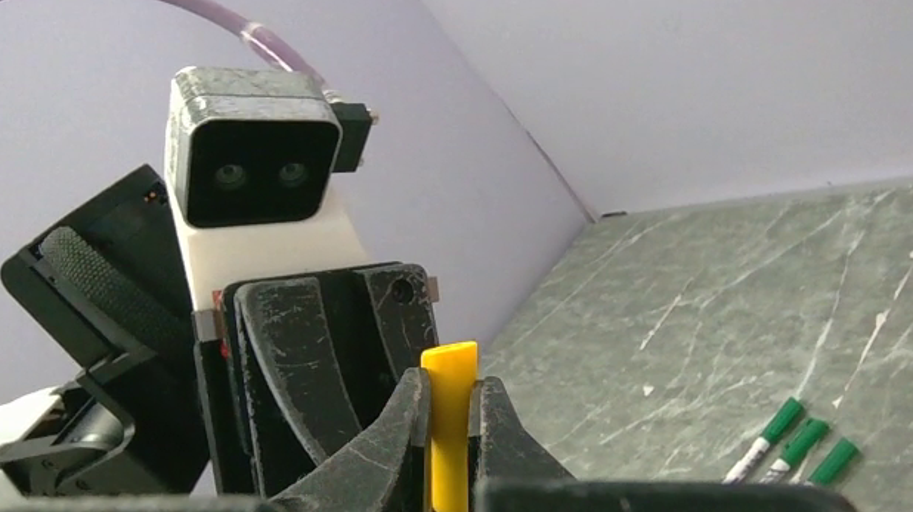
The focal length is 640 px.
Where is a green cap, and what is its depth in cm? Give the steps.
Pixel: (813, 431)
Endpoints: (786, 461), (821, 421)
Apparent span = √((821 - 786)² + (461 - 421)²) = 53 px
True span ≈ 3.9 cm
Distance = focal length · true span / apparent span = 640 · 3.9 / 53 = 47.1 cm
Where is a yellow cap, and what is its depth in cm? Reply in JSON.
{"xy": [451, 362], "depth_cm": 13.6}
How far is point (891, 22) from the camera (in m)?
0.517
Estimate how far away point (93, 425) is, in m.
0.275
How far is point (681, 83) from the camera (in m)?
0.705
